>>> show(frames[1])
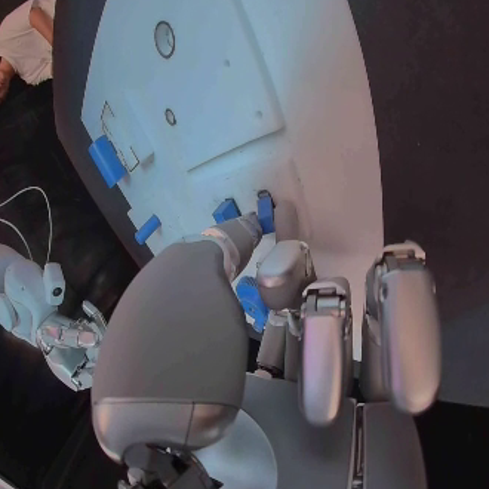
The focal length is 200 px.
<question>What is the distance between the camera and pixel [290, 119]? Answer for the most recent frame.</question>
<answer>11.0 cm</answer>
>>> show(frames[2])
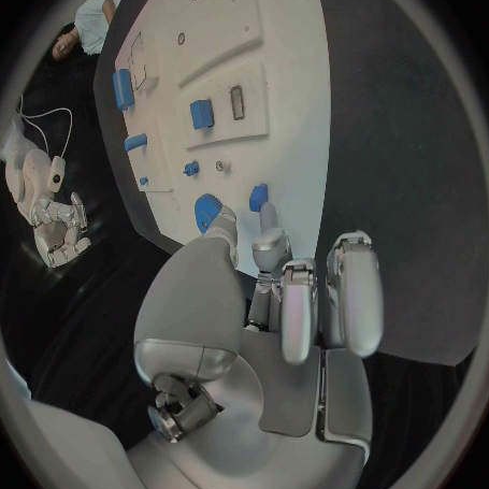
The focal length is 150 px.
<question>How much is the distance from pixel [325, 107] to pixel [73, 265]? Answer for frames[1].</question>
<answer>128.3 cm</answer>
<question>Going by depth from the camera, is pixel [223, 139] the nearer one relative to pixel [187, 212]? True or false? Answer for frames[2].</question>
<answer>True</answer>
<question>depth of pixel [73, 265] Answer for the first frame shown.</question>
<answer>88.9 cm</answer>
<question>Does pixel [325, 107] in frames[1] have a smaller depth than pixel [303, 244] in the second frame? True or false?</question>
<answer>True</answer>
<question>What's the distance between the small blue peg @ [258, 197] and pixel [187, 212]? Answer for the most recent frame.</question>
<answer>16.3 cm</answer>
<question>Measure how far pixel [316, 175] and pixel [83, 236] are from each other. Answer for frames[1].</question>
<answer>123.6 cm</answer>
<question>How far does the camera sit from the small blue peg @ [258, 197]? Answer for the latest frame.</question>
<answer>13.6 cm</answer>
